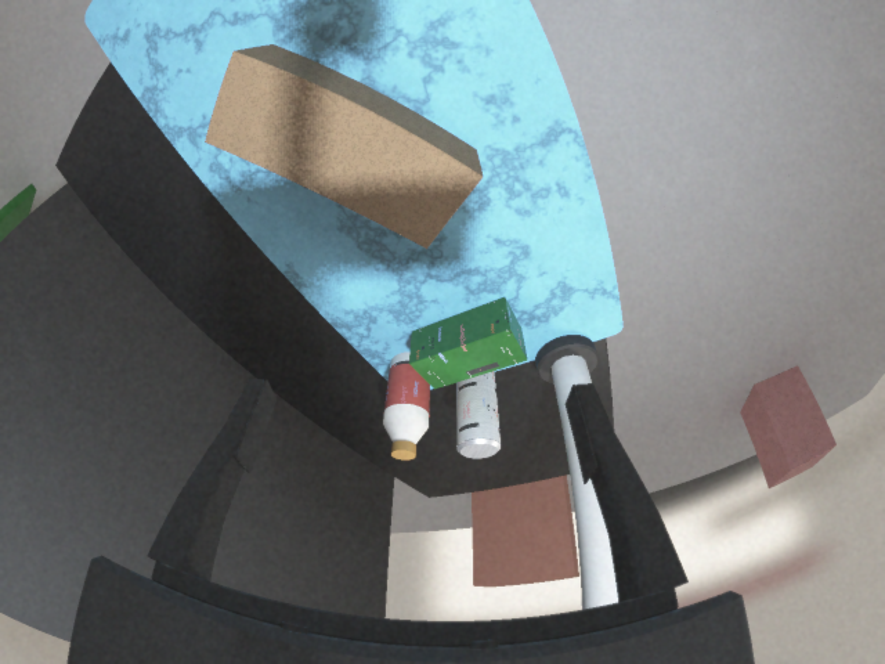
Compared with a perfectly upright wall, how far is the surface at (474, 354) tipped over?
Around 90 deg.
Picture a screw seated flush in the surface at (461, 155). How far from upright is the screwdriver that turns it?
Around 89 deg.
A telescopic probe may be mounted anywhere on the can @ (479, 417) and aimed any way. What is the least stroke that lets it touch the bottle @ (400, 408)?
Around 4cm.
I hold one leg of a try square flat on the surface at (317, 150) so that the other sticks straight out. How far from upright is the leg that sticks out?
Around 0 deg.
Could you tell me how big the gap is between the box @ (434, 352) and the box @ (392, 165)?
Around 14cm.
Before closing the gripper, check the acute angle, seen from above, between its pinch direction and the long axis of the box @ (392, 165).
Around 34 deg.
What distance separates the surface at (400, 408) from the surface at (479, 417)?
Around 10cm.
